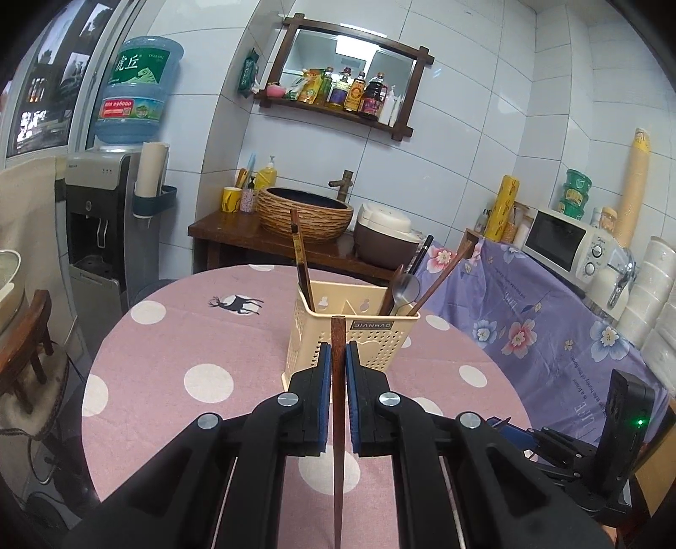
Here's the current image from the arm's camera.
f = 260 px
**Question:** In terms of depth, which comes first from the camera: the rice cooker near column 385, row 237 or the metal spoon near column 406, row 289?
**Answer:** The metal spoon

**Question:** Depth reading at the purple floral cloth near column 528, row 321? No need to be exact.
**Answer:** Approximately 76 centimetres

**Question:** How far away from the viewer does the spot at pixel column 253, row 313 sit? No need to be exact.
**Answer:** Approximately 47 centimetres

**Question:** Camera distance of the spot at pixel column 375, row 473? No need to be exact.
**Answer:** Approximately 25 centimetres

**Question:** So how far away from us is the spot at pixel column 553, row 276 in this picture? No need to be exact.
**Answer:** Approximately 74 centimetres

